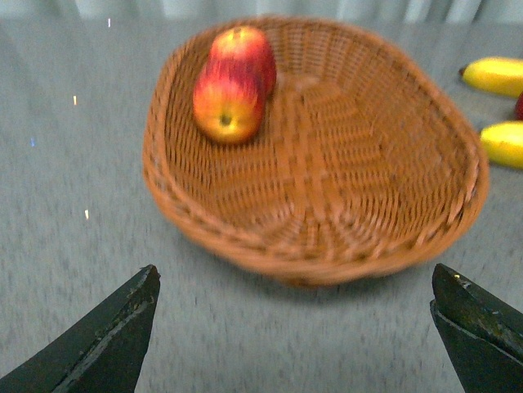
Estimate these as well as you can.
Which way, left or right, should the robot turn its wrist to bring the curved banana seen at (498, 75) to the middle of the picture? Return JSON. -> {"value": "right"}
Suppose the apple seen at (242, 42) is dragged straight away from the curved banana. Which way does it move in the camera's view, right or left? Return JSON. -> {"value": "left"}
